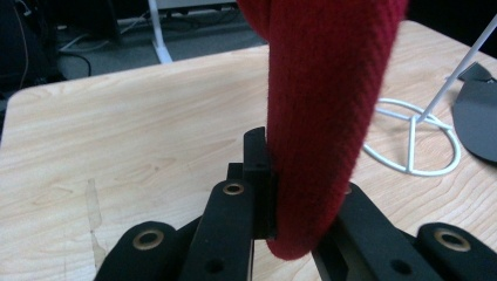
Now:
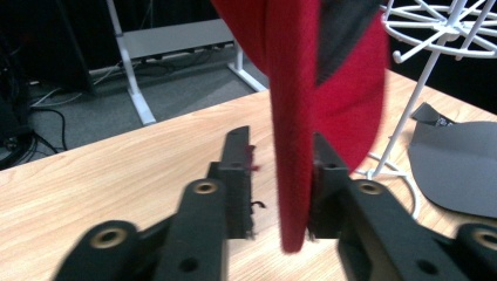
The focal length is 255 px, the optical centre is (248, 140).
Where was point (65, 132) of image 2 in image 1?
hidden
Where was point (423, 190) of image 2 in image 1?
[465, 143]
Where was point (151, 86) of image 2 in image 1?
[176, 41]
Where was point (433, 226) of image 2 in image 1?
[470, 177]
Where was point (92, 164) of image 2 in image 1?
[135, 87]
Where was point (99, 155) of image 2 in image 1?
[141, 79]
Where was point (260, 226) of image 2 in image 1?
hidden
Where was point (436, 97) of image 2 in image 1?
[487, 61]
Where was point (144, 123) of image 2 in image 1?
hidden
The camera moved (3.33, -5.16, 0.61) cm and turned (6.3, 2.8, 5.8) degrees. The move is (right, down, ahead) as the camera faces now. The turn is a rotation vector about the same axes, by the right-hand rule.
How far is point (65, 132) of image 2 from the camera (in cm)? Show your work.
Match in image 1: hidden, so can't triangulate
Estimated depth ≈ 132.4 cm
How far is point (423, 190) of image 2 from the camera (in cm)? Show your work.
Match in image 1: (465, 143)
Lens distortion: small
Without the rotation = (465, 143) rotated by (-6.3, -2.8, -5.8) degrees = (446, 150)
Disparity in y = 150 - 190 = -40 px
Pixels from centre = 150 - 140 = 10 px
Depth = (focal length × move down - pixels from centre × move ahead) / disparity = (255 × (-5.16) - 10 × 0.61) / (-40) = (-1315.8 - 6.1) / (-40) = -1321.9 / (-40) = 33.0 cm
